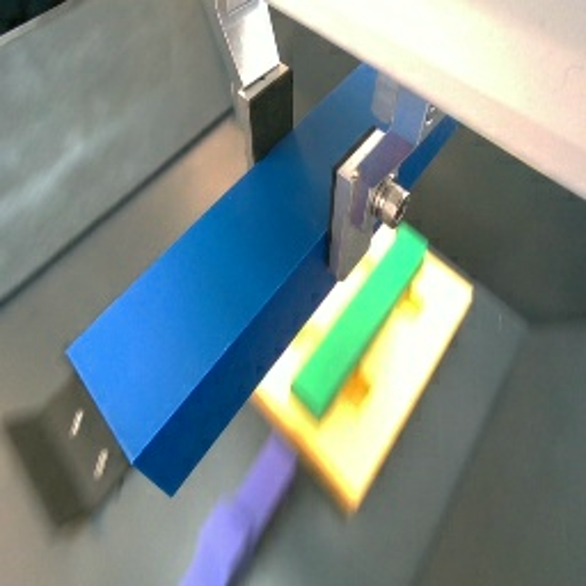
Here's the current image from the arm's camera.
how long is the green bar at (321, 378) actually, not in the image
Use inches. I'd say 8.0 inches.
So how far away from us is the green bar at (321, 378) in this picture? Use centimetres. Roughly 34.5 centimetres from the viewpoint.
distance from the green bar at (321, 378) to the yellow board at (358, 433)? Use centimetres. About 5.5 centimetres.
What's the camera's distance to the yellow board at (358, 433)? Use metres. Approximately 0.349 metres.
